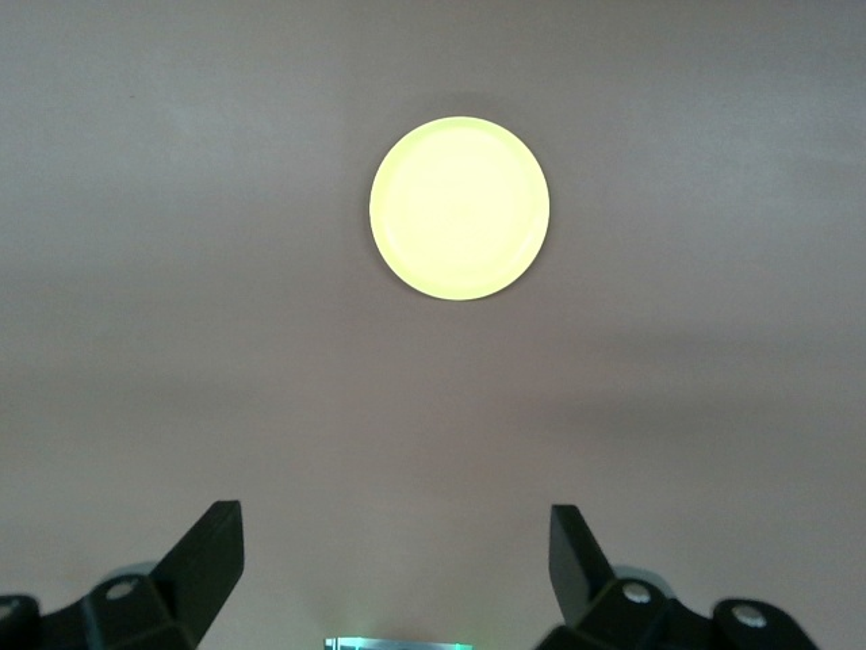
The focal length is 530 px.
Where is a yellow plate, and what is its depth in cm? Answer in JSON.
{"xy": [458, 197], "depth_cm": 54.7}
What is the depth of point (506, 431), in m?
0.61
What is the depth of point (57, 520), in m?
0.64
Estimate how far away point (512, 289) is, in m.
0.57
